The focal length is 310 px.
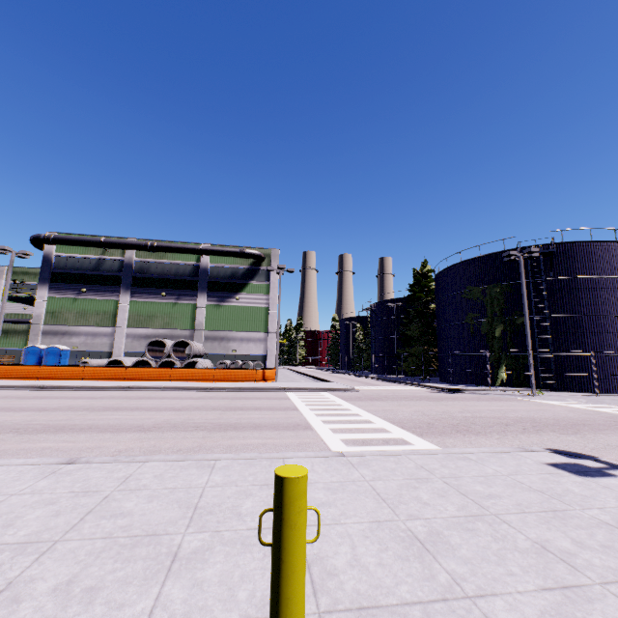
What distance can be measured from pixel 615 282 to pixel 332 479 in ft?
104

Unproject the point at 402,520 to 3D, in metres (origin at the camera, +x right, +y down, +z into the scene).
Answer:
(1.13, 2.56, 3.73)

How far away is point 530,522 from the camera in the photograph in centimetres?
375

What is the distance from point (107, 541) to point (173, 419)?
829 cm

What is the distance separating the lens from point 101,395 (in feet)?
56.2

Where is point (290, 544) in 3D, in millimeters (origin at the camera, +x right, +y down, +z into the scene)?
(-110, 1376, 1809)

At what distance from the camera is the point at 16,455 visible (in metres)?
6.68

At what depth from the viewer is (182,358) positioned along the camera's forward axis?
29547 millimetres

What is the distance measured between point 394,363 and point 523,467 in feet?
145

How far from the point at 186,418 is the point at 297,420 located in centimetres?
399

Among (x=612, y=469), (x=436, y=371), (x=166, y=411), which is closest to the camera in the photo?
(x=612, y=469)

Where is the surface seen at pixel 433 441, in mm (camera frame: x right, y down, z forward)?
(3448, 3689, 8586)

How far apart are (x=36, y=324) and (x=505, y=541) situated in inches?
1626

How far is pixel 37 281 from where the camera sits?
154 feet

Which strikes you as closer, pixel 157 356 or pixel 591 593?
pixel 591 593

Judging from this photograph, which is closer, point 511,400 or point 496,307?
point 511,400

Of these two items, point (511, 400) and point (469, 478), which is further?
point (511, 400)

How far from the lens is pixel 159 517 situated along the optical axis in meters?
3.70

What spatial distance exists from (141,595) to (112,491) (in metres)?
2.38

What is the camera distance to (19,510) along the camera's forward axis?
12.4ft

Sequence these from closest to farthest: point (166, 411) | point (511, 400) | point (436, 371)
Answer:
point (166, 411) → point (511, 400) → point (436, 371)

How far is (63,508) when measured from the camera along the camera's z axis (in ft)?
12.7

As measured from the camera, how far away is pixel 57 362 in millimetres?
29828
